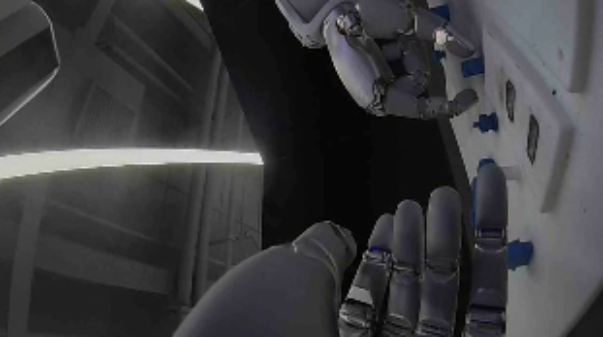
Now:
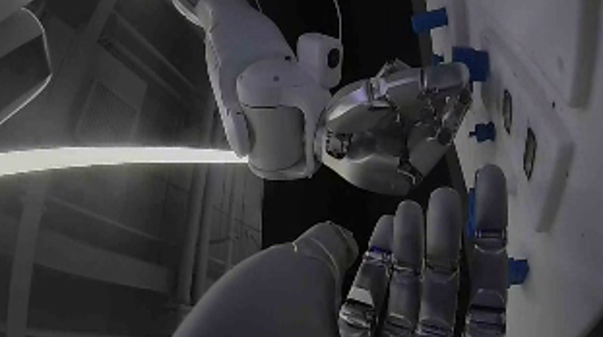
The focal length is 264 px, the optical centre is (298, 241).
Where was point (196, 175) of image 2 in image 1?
[195, 176]
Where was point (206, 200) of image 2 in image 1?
[205, 201]
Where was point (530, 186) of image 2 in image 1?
[533, 169]
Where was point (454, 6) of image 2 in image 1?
[456, 3]
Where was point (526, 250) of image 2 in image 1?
[530, 232]
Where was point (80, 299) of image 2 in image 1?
[80, 302]
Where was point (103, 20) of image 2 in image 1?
[101, 23]
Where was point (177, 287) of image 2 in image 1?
[177, 289]
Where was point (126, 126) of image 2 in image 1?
[125, 128]
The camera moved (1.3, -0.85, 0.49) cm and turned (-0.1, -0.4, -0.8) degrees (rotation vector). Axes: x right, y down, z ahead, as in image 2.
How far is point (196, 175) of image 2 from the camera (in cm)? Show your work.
In image 1: (195, 176)
Lens distortion: too large to triangulate
Depth by eye ~ 201.3 cm
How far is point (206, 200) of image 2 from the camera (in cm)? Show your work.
In image 1: (205, 201)
Lens distortion: too large to triangulate
Depth by eye ~ 209.7 cm
